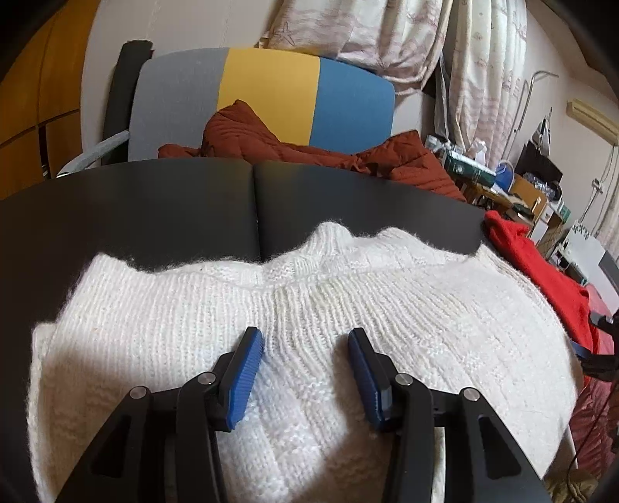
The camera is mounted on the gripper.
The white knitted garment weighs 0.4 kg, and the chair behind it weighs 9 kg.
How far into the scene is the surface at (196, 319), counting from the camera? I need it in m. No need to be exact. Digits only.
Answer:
0.13
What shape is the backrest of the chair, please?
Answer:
The backrest is roughly rectangular with rounded corners.
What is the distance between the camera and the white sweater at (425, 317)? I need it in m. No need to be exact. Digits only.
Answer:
0.14
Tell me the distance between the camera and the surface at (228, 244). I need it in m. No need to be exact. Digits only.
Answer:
0.22
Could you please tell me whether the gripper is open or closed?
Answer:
It is open.
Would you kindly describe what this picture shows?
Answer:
Two black gripper fingers with blue pads reach over a white knitted garment on a black surface, with a grey, yellow and blue chair back, a rust-coloured puffy garment, curtains and a cluttered desk behind.
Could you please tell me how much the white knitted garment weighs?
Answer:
The white knitted garment weighs 0.4 kg.
